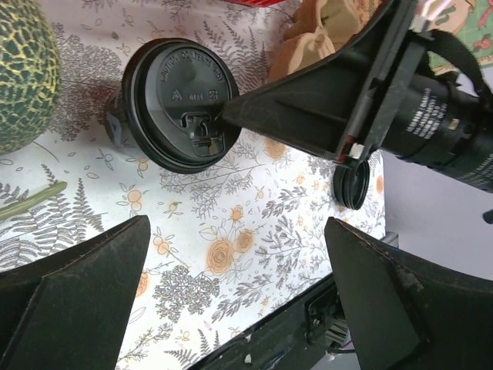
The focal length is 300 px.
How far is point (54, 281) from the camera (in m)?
0.074
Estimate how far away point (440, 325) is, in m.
0.065
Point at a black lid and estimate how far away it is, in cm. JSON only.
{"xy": [177, 85], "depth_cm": 19.0}
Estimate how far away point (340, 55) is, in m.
0.179
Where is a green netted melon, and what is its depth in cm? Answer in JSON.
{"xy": [29, 58], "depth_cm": 12.9}
